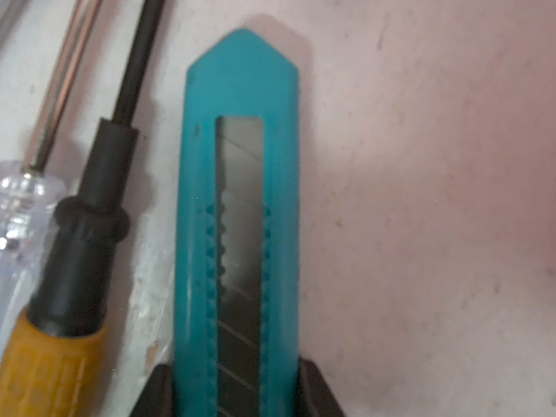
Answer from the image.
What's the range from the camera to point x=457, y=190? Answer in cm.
9.6 cm.
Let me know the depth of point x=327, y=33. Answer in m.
Close to 0.085 m.
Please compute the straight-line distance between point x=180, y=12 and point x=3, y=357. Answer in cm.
Roughly 8.0 cm in a straight line.
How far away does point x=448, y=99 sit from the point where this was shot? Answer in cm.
About 9.1 cm.
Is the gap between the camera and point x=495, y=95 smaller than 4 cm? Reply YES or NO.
NO.
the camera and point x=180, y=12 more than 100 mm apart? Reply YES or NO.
NO.
